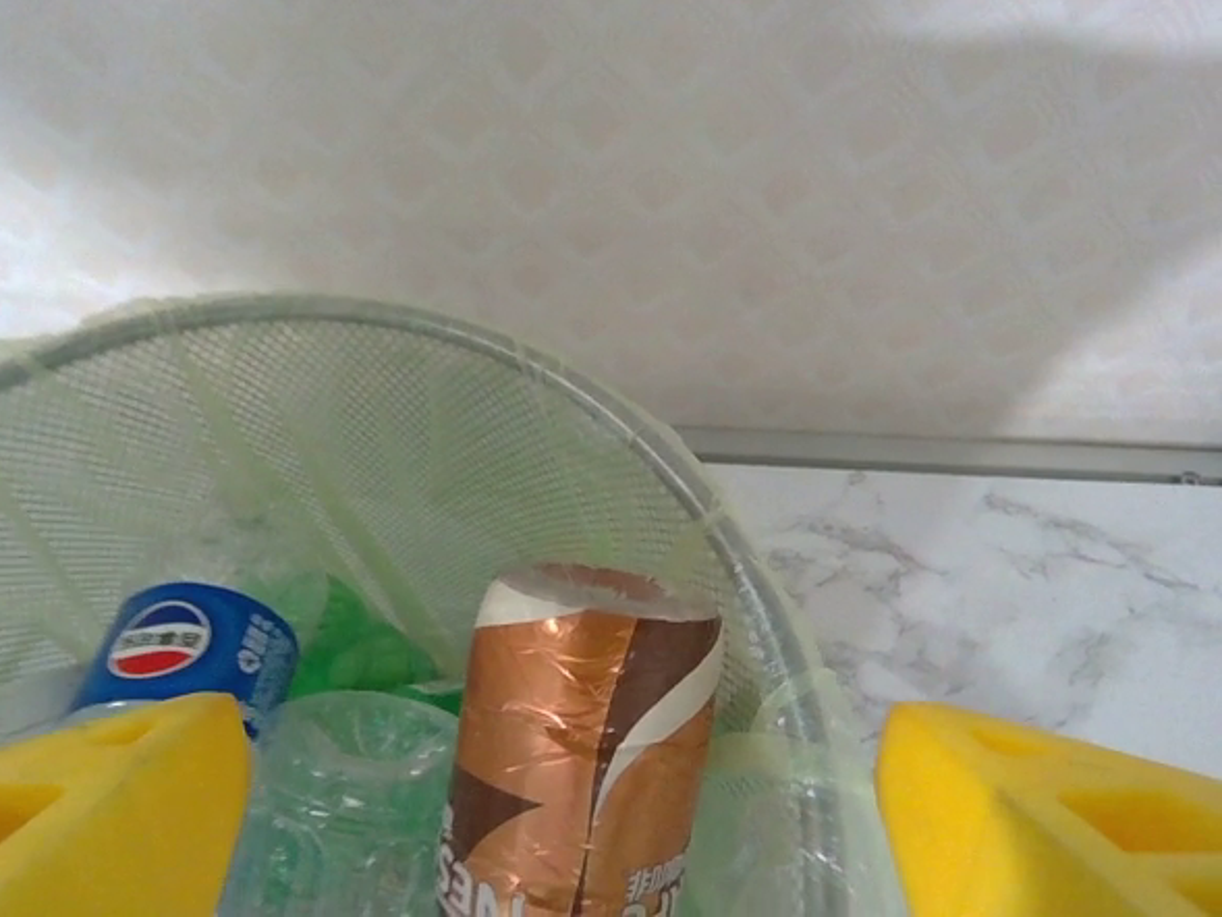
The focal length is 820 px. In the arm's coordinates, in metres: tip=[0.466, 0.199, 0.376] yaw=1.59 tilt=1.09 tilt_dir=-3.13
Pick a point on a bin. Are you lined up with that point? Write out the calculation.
Bin: pixel (413, 326)
Where the gripper would land if lowered vertically: (563, 881)
Gap right in the image ≈ -0.043 m
Gap up in the image ≈ 0.137 m
Image right, in the arm's axes = (cos(yaw), sin(yaw)) = (cos(1.59), sin(1.59)) = (-0.019, 1.000)
Image up, in the arm's axes = (-sin(yaw), cos(yaw)) = (-1.000, -0.019)
Move = gap right * image right + gap up * image up = -0.043 * (-0.019, 1.000) + 0.137 * (-1.000, -0.019) = (-0.136, -0.046) m
Target = tip + move = (0.466, 0.199) + (-0.136, -0.046) = (0.330, 0.153) m
Distance to move = sqrt((-0.136)^2 + (-0.046)^2) = 0.144 m
Lined up (within 0.02 m)? 0.144 >= 0.02, so no
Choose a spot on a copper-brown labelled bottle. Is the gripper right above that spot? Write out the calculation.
Copper-brown labelled bottle: pixel (590, 752)
Where the gripper would land if lowered vertically: (563, 881)
Gap right in the image ≈ 0.005 m
Gap up in the image ≈ 0.021 m
Image right, in the arm's axes = (cos(yaw), sin(yaw)) = (cos(1.59), sin(1.59)) = (-0.019, 1.000)
Image up, in the arm's axes = (-sin(yaw), cos(yaw)) = (-1.000, -0.019)
Move = gap right * image right + gap up * image up = 0.005 * (-0.019, 1.000) + 0.021 * (-1.000, -0.019) = (-0.021, 0.005) m
Target = tip + move = (0.466, 0.199) + (-0.021, 0.005) = (0.445, 0.204) m
Distance to move = sqrt((-0.021)^2 + 0.005^2) = 0.022 m
Lined up (within 0.02 m)? 0.022 >= 0.02, so no
